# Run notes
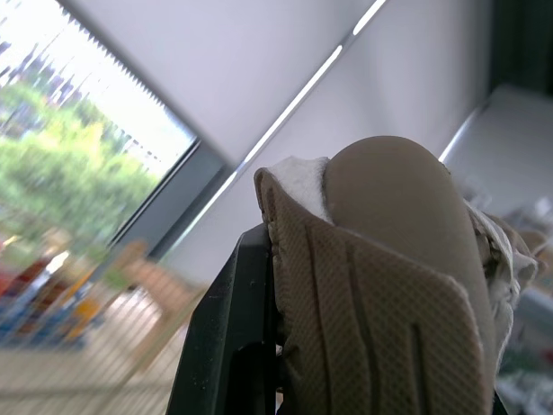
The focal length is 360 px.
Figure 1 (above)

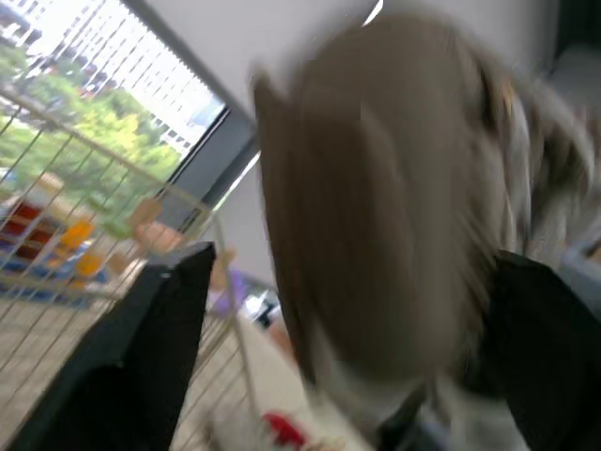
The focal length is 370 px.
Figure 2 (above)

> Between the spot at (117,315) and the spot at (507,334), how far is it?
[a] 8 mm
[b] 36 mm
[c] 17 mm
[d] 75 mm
d
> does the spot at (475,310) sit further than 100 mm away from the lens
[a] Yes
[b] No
b
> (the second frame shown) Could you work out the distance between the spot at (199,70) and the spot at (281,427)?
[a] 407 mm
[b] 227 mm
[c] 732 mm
c
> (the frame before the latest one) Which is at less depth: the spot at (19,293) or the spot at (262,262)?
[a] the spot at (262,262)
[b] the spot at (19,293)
a
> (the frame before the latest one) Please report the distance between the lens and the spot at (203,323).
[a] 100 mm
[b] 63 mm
b
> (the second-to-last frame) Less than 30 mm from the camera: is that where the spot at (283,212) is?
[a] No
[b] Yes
a
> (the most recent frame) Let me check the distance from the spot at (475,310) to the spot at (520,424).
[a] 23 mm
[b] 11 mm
a
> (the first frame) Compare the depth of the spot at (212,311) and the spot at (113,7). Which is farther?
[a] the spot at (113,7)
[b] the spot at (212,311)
a
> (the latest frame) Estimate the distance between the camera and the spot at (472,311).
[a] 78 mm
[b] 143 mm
a
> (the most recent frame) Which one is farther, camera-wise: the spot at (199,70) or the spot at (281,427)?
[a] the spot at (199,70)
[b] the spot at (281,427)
a
